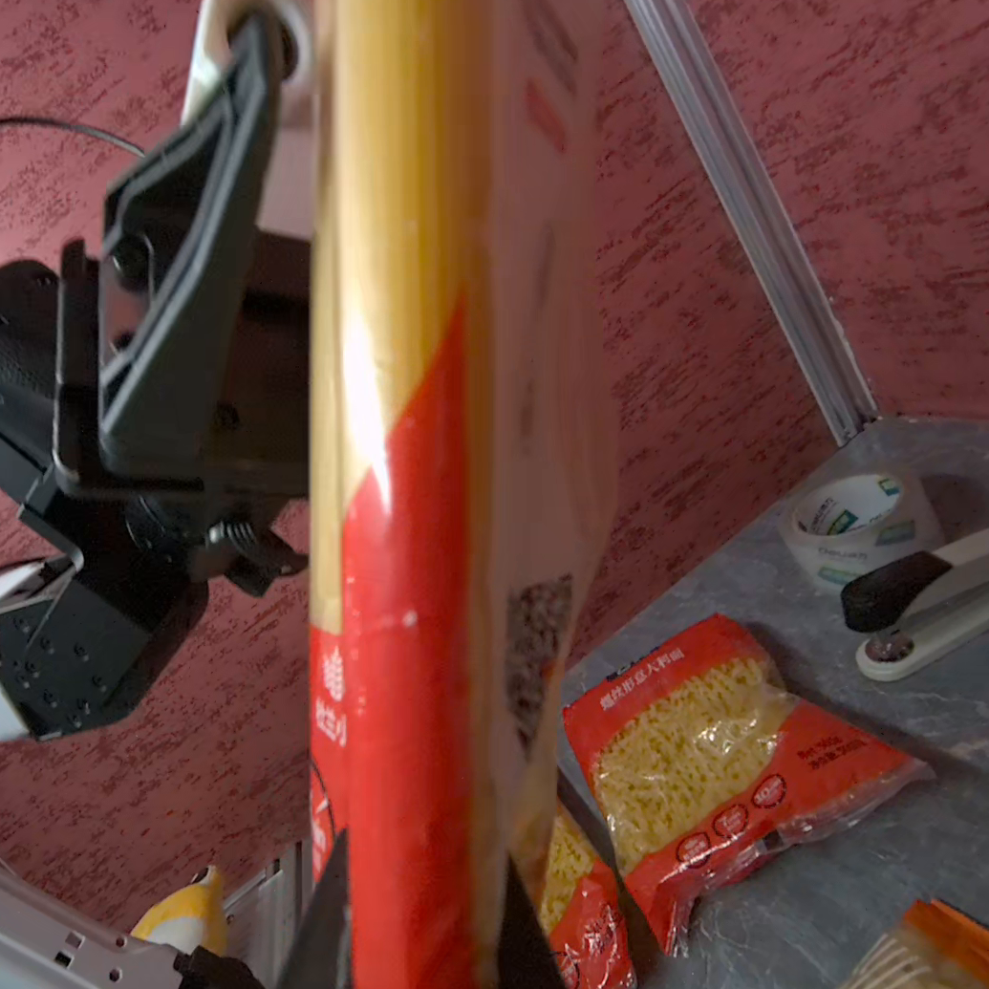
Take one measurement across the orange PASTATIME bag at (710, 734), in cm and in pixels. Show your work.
True span ≈ 16.7 cm
Edge pixels: (654, 651), (787, 846)
Span in the image = √((787 - 654)² + (846 - 651)²) = 236 px
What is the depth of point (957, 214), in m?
0.516
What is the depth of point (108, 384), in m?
0.139
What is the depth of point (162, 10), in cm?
57.1
